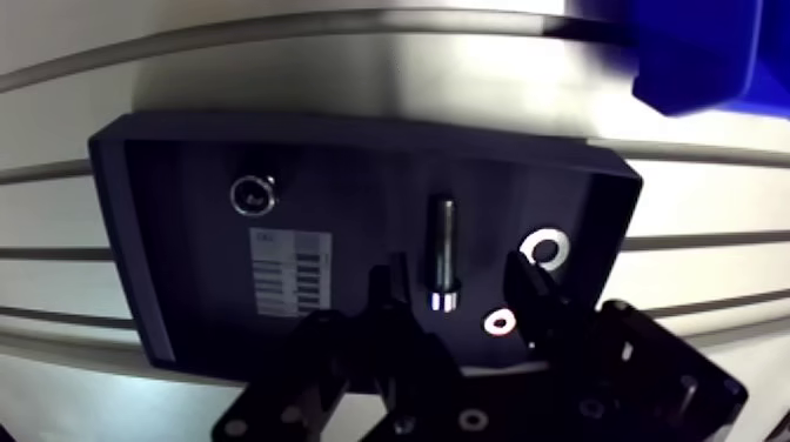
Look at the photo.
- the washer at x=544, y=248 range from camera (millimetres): 192
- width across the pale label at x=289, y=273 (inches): 1.4
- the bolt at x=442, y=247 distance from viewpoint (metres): 0.181
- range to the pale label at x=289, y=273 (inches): 7.9
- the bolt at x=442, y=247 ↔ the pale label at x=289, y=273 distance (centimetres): 7.0
